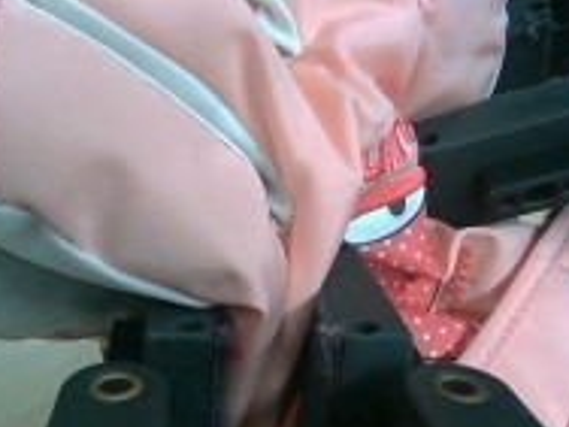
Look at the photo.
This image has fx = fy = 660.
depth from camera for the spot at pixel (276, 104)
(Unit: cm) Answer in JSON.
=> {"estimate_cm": 9}
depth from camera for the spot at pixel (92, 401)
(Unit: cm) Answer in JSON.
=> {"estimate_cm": 7}
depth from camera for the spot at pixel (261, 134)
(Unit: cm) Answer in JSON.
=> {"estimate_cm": 9}
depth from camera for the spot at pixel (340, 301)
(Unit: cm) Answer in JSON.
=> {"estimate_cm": 9}
